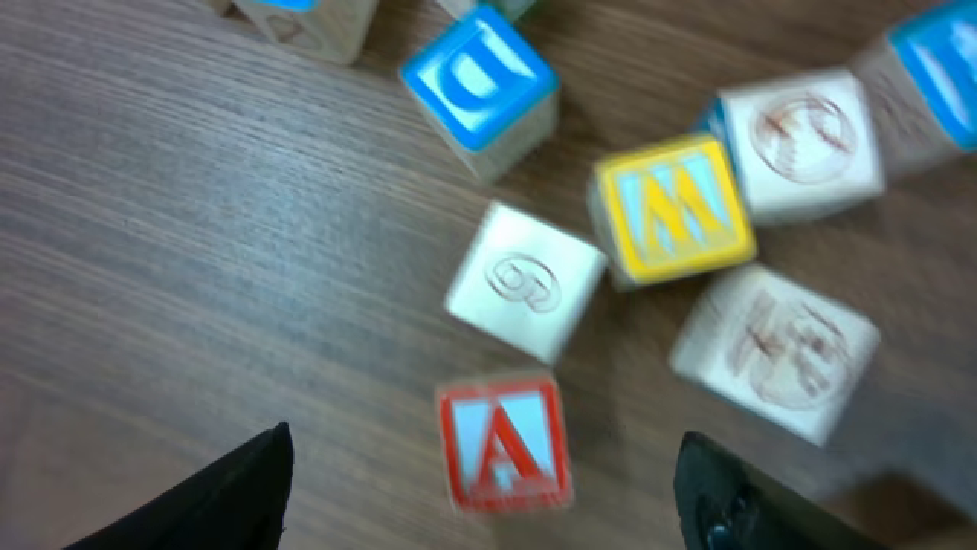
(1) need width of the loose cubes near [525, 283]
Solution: about 0.032 m
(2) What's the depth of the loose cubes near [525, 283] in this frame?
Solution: about 0.122 m
